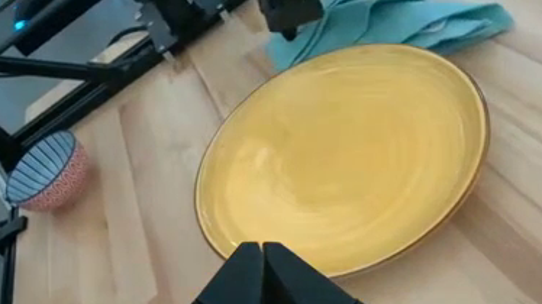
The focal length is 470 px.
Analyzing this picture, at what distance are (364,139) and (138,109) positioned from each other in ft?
1.200

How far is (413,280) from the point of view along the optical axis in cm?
34.2

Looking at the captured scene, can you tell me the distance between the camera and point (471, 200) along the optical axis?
366 mm

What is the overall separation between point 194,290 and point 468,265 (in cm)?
22.6

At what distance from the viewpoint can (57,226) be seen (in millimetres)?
574

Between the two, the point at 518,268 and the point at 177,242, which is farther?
the point at 177,242

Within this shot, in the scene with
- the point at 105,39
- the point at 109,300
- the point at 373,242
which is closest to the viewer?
the point at 373,242

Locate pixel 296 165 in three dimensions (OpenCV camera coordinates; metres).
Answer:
(0.023, 0.014, 0.455)

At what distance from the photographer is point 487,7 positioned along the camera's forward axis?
0.465 m

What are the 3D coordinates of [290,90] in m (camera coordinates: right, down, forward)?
(0.020, -0.066, 0.522)

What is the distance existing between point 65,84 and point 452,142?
68.6 cm

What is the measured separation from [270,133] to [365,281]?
197mm

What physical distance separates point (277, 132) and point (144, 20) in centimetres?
45.3

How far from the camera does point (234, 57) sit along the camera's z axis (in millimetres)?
647

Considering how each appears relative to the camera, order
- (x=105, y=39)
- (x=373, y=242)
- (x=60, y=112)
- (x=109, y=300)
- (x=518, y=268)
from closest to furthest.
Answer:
(x=518, y=268), (x=373, y=242), (x=109, y=300), (x=60, y=112), (x=105, y=39)

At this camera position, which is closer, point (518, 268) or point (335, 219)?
point (518, 268)

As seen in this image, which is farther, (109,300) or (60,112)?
(60,112)

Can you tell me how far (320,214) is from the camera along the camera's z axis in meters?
0.405

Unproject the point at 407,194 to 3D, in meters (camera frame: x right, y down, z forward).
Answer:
(0.107, 0.034, 0.381)

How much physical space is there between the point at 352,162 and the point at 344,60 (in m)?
0.133

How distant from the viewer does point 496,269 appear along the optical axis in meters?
0.325

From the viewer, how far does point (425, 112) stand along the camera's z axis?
423 mm

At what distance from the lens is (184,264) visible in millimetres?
441
